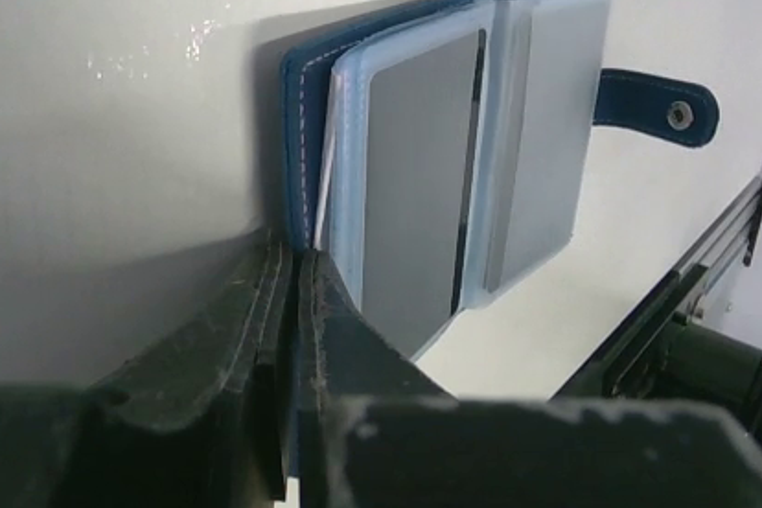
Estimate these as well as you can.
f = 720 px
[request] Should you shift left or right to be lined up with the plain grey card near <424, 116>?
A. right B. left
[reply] A
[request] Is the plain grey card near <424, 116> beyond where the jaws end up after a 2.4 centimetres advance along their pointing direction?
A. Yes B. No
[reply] A
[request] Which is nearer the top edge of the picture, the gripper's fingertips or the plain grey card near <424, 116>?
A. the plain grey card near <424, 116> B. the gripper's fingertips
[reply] A
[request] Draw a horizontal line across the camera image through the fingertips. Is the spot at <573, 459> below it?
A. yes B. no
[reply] A
